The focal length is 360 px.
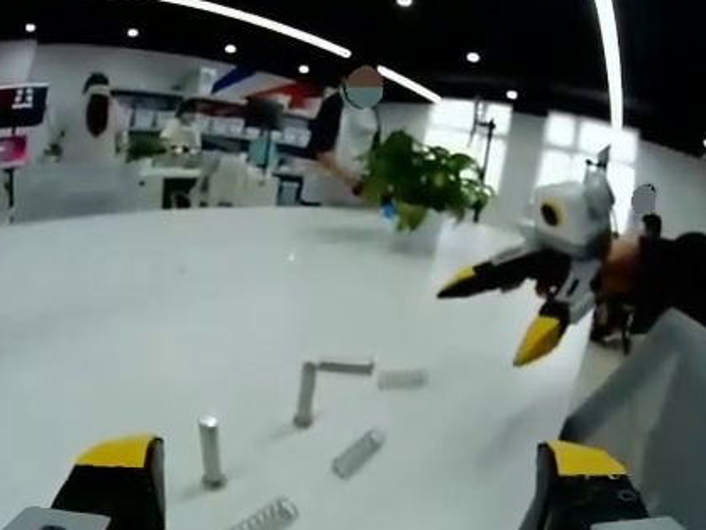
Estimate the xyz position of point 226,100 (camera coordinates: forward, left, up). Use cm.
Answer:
(461.5, 184.7, 239.6)

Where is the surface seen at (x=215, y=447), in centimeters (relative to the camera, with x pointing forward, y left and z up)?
(18.8, 8.5, -11.1)

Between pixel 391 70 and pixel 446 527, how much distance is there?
5.69m

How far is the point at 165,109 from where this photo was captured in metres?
4.11

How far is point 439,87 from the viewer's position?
4894 mm

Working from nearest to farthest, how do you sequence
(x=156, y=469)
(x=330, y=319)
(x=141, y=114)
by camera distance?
(x=156, y=469), (x=330, y=319), (x=141, y=114)

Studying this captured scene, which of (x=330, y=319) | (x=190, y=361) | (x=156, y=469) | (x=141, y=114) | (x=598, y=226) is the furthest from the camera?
(x=141, y=114)

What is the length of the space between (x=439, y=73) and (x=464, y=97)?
1.690 feet

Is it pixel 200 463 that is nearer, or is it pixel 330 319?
pixel 200 463

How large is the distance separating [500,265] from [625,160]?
4840 mm

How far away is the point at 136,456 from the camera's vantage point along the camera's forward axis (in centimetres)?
7.7

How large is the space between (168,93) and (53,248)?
4635 mm

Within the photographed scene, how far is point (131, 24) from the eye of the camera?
3.27 metres

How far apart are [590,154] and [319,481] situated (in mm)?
5077

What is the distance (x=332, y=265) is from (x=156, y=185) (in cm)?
253.8

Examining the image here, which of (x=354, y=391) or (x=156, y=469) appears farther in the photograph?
(x=354, y=391)

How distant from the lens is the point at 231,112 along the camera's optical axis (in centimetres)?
469.1

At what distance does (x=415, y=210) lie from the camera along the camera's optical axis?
942 millimetres

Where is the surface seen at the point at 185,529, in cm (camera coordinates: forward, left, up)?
(15.5, 10.2, -15.7)

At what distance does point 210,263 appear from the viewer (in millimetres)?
647

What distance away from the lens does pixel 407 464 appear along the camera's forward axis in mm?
246

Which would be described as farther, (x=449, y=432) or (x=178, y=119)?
(x=178, y=119)

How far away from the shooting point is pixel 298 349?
0.40m
